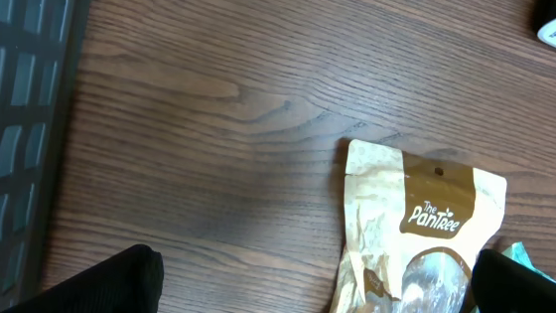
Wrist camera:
Question: Work out how the tool tip must move in its own frame to touch the grey basket at (22,120). (in cm)
Answer: The grey basket at (22,120) is 14.8 cm left, 1.4 cm up and 8.2 cm forward.

Question: Is the tan Pantree pouch at (421,232) to the gripper's left or to its right?
Answer: Right!

Question: Tell me the along-axis distance from the gripper's tips to the tan Pantree pouch at (421,232). (in cm)
Answer: Something like 11.9 cm.

